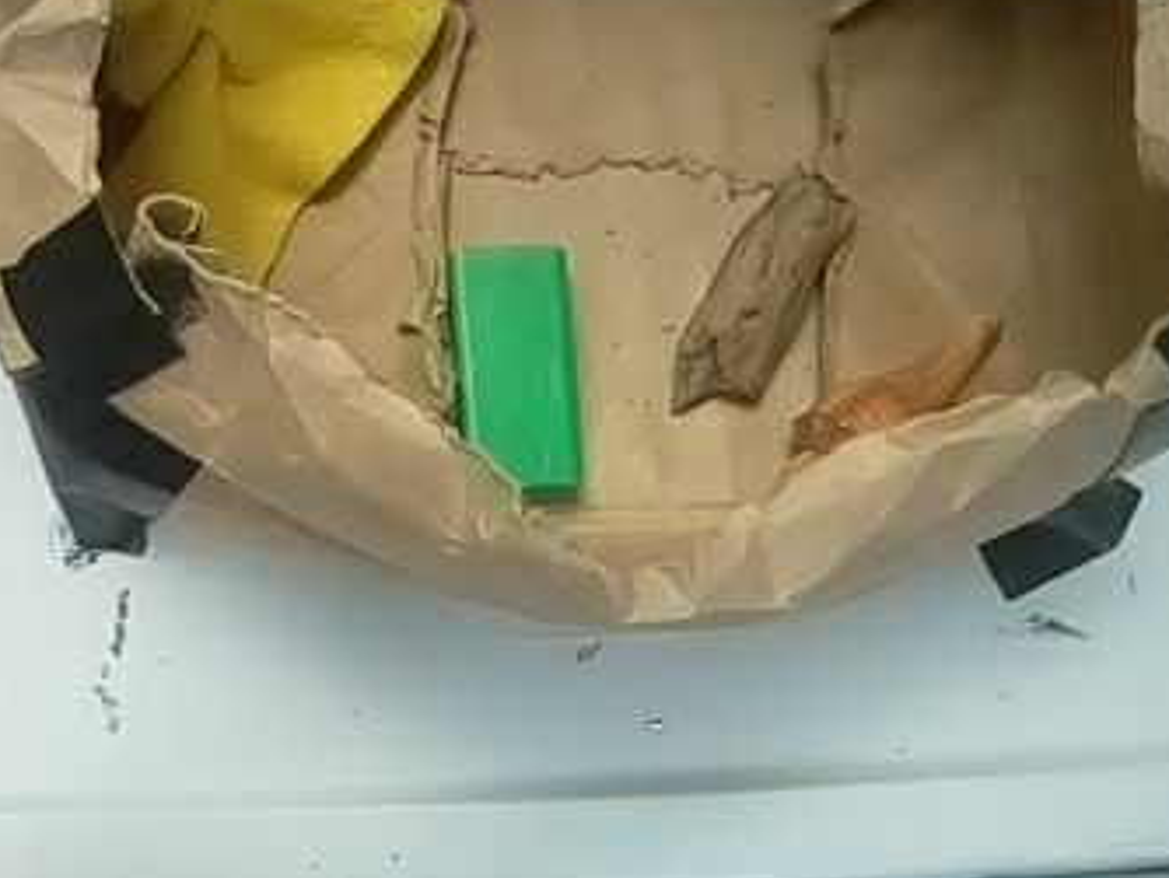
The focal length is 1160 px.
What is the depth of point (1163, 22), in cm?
19.6
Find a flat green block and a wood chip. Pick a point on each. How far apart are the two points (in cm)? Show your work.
Flat green block: pixel (516, 369), depth ≈ 27.7 cm
Wood chip: pixel (761, 295), depth ≈ 27.7 cm
Difference across the image ≈ 6.2 cm
Depth difference = 27.7 − 27.7 = 0.0 cm
Straight-line distance = √(difference across the image² + depth difference²) = √(6.2² + 0.0²) = 6.2 cm
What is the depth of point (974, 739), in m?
0.284
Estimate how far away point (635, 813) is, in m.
0.284
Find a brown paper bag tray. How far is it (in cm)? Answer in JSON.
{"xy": [43, 117], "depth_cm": 18.2}
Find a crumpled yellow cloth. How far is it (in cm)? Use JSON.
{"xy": [257, 36], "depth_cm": 27.9}
